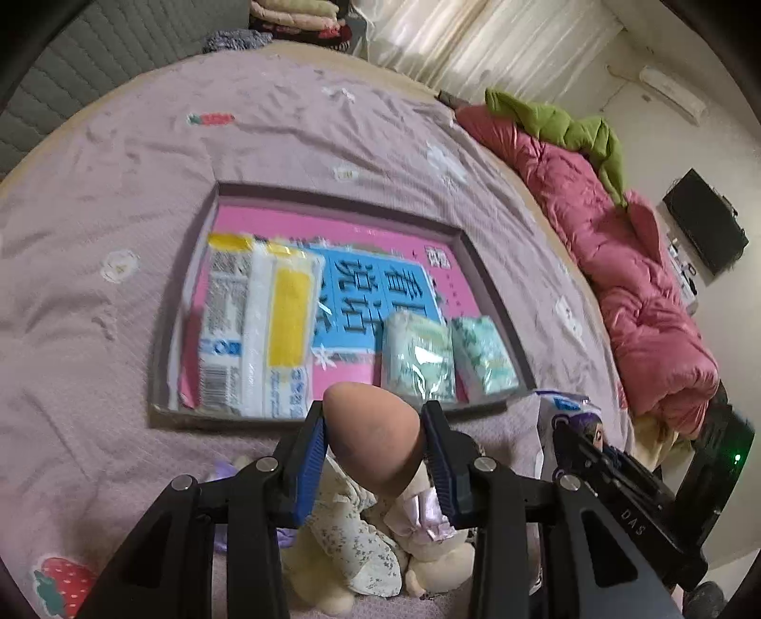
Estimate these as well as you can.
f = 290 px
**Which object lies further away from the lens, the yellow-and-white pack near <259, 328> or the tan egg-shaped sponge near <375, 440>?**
the yellow-and-white pack

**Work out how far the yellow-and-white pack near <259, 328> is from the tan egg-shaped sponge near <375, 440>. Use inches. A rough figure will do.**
4 inches

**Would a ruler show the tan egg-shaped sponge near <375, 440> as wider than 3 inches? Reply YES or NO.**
NO

